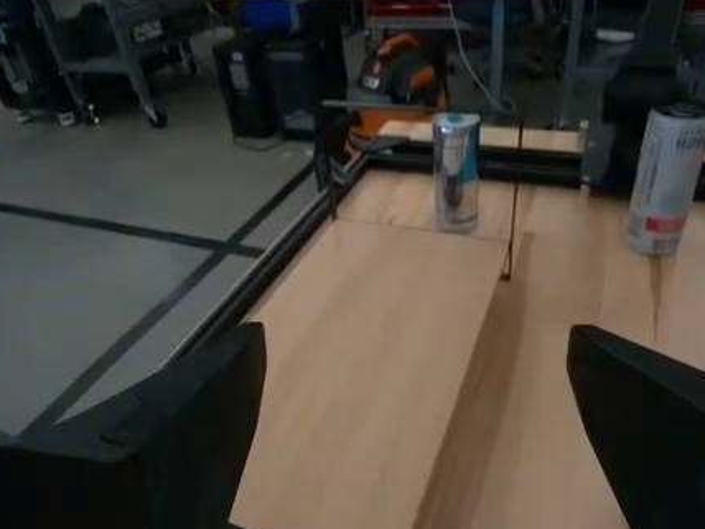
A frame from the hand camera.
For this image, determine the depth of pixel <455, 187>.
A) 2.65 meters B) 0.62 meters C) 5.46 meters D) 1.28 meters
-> B) 0.62 meters
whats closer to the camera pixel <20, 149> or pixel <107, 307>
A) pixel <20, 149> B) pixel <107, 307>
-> B) pixel <107, 307>
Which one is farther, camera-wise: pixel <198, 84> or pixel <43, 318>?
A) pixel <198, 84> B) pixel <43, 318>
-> A) pixel <198, 84>
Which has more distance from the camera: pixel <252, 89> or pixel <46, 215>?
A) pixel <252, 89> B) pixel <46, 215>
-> A) pixel <252, 89>
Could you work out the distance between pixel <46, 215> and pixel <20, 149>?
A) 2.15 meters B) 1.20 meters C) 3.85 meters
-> B) 1.20 meters
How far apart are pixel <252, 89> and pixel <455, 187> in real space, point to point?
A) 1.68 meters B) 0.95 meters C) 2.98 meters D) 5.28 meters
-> C) 2.98 meters
